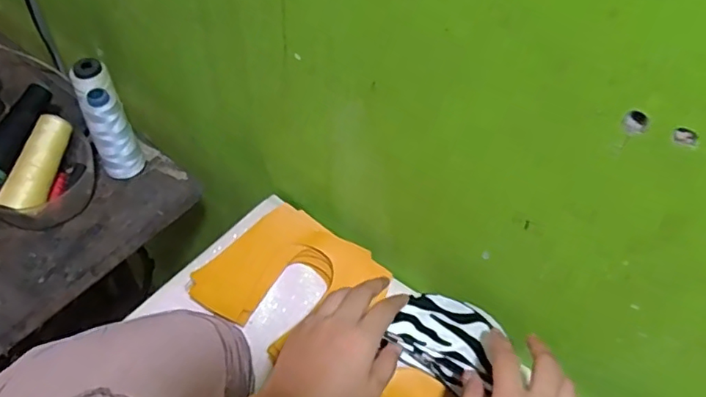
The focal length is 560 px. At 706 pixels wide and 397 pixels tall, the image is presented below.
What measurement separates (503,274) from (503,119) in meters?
0.15

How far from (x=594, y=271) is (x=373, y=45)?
0.22m

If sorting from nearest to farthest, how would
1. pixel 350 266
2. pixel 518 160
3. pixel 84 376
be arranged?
pixel 518 160
pixel 84 376
pixel 350 266

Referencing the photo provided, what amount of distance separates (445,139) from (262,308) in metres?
0.26

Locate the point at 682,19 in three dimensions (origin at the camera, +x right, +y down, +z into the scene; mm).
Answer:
(154, -84, 270)

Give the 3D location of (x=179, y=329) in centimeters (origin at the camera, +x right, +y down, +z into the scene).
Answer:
(-14.7, 11.1, 47.1)

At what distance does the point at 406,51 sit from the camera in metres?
0.39

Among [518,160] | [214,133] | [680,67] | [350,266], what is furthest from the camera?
[214,133]

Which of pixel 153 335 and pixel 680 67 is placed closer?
pixel 680 67

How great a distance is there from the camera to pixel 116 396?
43.6 cm

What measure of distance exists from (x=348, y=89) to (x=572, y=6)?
0.646 feet

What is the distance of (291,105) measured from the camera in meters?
0.53

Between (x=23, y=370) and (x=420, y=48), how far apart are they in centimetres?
38.5

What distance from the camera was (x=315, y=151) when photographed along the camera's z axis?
1.793ft

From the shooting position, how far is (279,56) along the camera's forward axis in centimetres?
49.0

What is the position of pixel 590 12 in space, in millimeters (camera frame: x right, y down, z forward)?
(121, -95, 293)

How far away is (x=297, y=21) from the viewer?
44.6 centimetres

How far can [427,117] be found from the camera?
416mm

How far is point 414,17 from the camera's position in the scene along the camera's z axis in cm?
37.0

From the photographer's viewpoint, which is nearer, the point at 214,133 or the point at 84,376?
the point at 84,376

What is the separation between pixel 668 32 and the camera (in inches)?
10.90

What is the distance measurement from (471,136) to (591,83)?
99 mm

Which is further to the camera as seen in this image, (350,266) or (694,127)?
(350,266)
